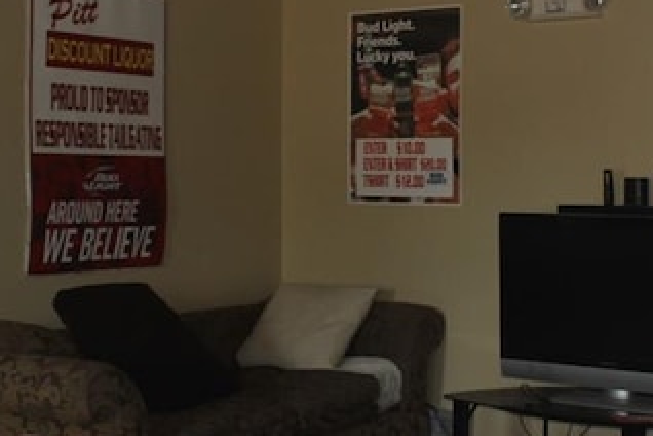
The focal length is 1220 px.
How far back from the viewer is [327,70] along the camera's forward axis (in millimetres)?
5932

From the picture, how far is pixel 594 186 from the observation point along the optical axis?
5.16 m

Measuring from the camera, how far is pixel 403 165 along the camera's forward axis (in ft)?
18.7

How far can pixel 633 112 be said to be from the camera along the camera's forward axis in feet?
16.6

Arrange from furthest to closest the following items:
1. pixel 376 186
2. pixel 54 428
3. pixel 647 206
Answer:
1. pixel 376 186
2. pixel 647 206
3. pixel 54 428

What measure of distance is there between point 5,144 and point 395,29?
192 cm

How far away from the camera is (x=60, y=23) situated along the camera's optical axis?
16.1 ft

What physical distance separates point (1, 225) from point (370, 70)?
193cm

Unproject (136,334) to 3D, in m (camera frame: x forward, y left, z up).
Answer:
(4.67, 0.72, -0.44)

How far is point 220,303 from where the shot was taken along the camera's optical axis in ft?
18.8

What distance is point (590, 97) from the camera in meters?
5.17

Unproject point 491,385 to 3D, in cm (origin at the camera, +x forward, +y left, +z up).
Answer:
(551, -75, -75)

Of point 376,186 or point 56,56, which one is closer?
point 56,56

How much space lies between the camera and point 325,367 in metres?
5.24

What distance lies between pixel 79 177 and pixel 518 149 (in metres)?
1.90

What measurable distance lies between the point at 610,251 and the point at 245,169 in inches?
75.3

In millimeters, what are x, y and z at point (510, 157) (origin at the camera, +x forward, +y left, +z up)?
(5395, -818, 269)

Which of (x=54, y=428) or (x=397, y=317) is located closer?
(x=54, y=428)

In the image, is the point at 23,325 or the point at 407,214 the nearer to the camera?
the point at 23,325

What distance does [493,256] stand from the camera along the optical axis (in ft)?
17.9

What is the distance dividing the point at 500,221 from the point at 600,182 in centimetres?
50

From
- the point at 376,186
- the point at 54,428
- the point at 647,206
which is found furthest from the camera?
the point at 376,186

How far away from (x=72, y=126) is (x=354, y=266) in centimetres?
160
